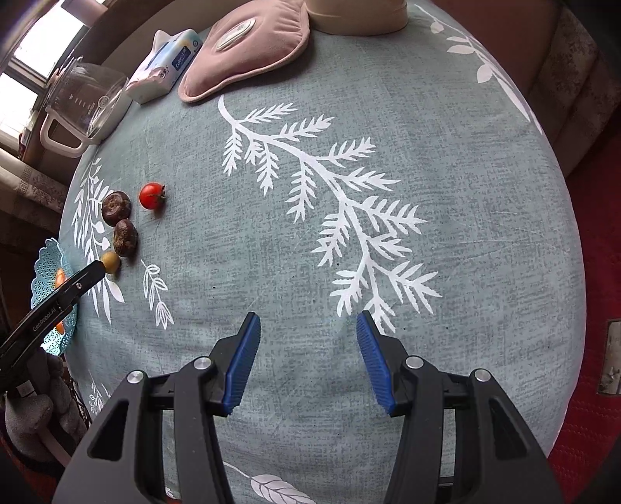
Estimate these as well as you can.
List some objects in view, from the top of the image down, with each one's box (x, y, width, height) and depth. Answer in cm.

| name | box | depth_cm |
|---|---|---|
| red cherry tomato | [139, 182, 27, 28] | 18.7 |
| dark brown chestnut | [101, 191, 31, 36] | 20.5 |
| dark brown chestnut | [113, 219, 25, 38] | 18.9 |
| small yellow-brown fruit | [101, 251, 19, 23] | 20.1 |

